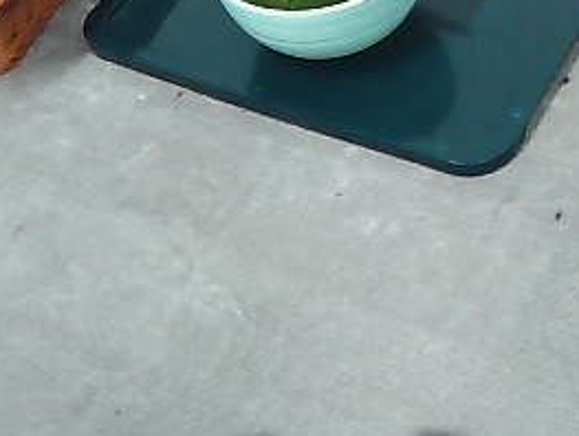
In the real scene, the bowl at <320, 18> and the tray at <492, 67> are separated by 9.5 centimeters, point to point.
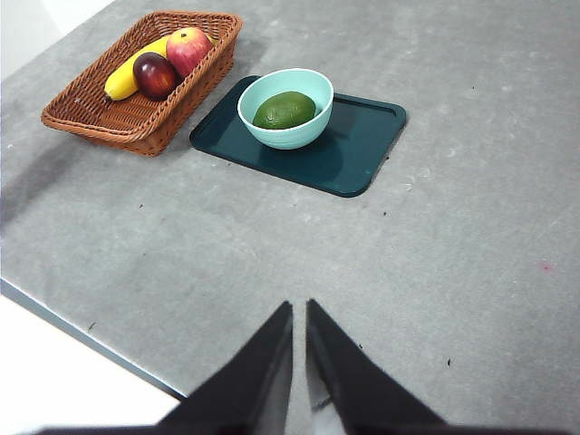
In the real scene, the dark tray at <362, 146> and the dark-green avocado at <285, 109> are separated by 10.6 centimeters, point to point.
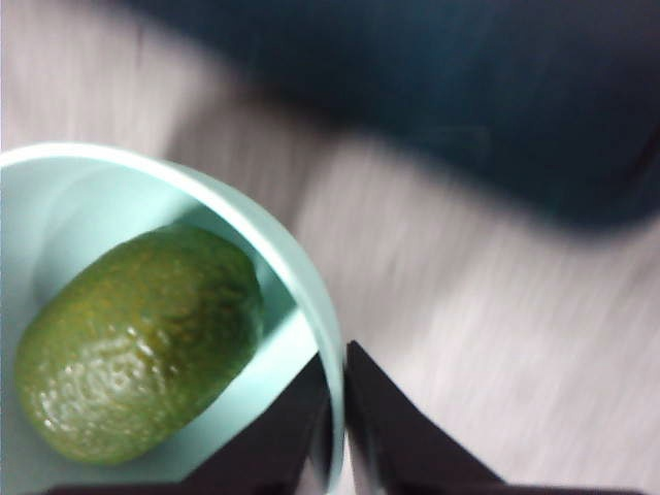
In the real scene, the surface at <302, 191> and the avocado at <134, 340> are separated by 8.1 centimeters, point to point.
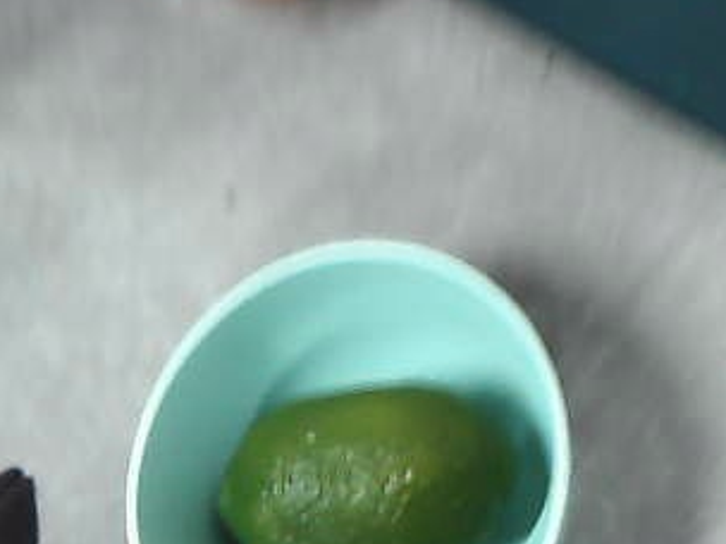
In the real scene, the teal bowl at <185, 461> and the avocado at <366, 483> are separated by 5.8 centimeters, point to point.
